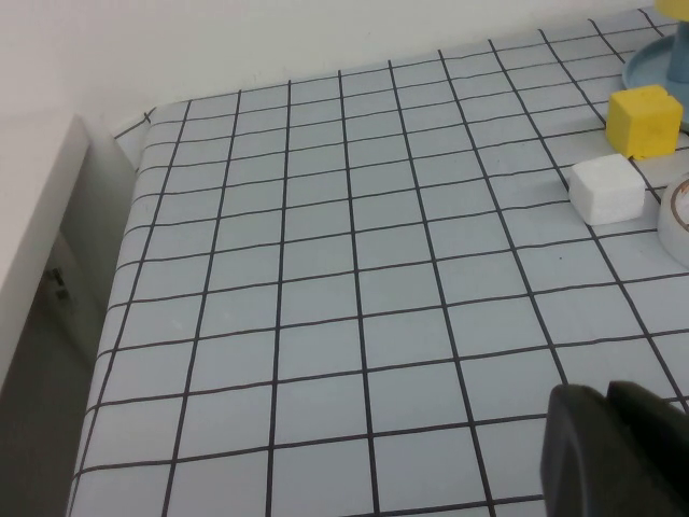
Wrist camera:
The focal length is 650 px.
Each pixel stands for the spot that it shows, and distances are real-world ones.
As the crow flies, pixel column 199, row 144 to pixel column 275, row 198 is 123 millimeters.
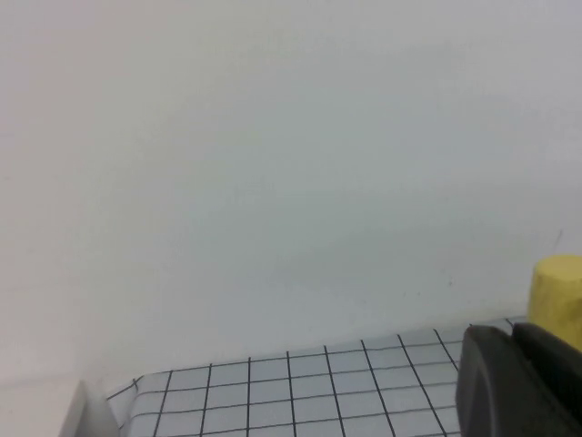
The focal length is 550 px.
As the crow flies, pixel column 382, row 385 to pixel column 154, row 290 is 279 millimeters.
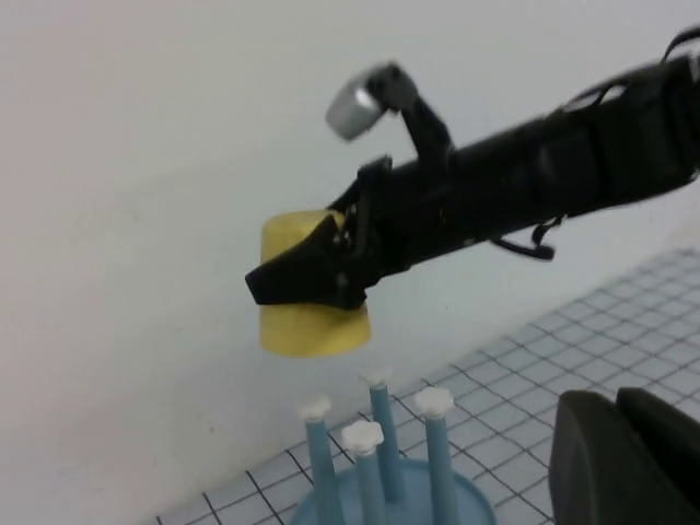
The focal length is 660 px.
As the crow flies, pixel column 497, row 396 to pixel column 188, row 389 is 337 millimeters.
